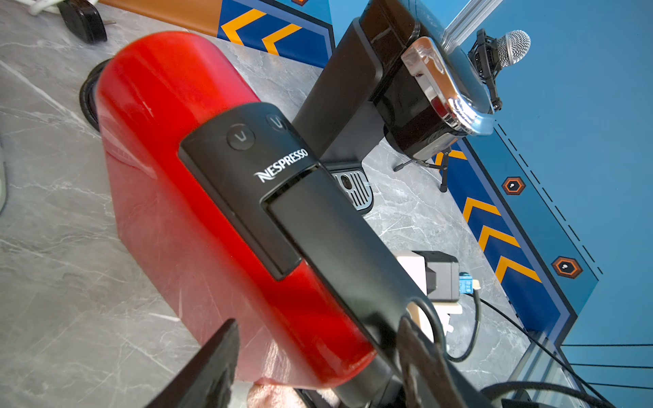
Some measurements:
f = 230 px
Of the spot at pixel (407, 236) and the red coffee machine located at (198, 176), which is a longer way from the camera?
The spot at pixel (407, 236)
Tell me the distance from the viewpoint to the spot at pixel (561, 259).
51.6cm
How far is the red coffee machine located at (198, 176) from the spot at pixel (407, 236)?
42.5cm
